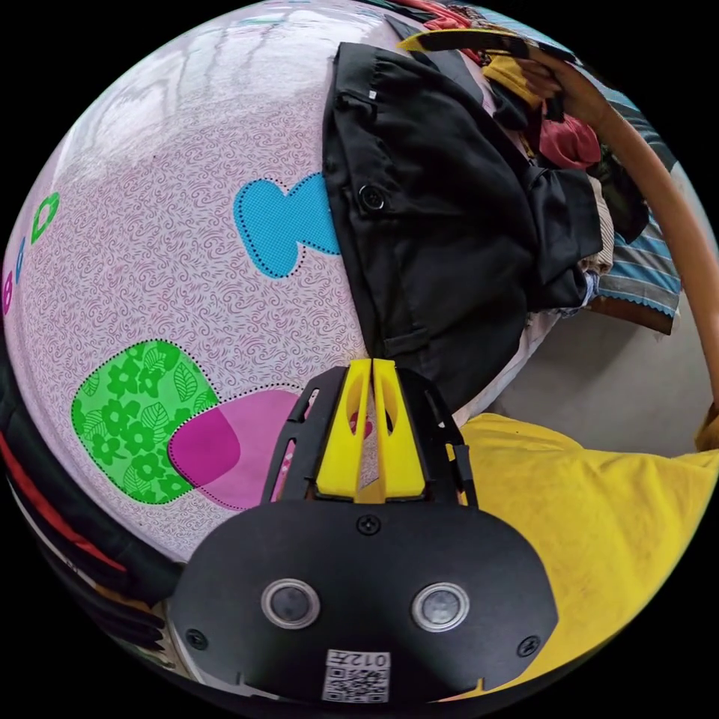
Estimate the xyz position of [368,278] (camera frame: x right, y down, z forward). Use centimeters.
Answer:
(0.3, -6.7, 15.9)

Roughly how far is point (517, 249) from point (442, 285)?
147 mm

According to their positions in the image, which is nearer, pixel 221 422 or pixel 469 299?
pixel 221 422

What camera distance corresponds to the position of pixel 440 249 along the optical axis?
0.181 metres

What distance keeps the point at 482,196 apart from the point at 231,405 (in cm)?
30.5

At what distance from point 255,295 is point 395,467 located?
131 millimetres

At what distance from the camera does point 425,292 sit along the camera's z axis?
0.187 metres

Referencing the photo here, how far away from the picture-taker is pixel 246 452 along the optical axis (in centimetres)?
14.8

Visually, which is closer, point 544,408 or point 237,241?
point 237,241

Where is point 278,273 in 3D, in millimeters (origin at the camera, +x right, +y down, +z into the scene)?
(-59, -62, 130)

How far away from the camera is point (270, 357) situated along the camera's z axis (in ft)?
0.466

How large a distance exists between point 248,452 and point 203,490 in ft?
0.218

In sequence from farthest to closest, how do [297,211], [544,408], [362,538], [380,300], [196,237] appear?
[544,408] > [380,300] > [297,211] > [196,237] > [362,538]

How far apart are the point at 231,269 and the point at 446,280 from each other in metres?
0.184

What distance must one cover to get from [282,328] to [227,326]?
1.52 inches

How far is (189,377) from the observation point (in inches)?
4.54

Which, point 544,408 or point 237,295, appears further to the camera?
point 544,408

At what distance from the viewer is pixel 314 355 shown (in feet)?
0.524

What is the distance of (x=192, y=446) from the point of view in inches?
4.91

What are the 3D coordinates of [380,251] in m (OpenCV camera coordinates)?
(0.013, -0.091, 0.157)

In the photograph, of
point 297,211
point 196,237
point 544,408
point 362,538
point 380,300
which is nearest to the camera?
point 362,538

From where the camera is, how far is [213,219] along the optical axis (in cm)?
9.6

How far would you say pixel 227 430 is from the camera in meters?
0.136
